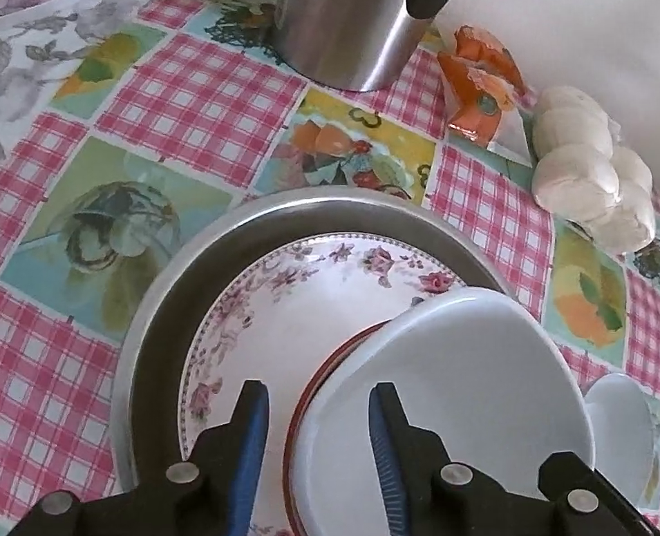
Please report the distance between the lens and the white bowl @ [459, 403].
16.0 cm
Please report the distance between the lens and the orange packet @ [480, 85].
32.1 cm
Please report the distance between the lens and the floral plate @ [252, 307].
19.5 cm
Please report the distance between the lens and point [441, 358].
15.5 cm
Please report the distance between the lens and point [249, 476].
8.0 cm
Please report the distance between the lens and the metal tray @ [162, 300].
16.6 cm
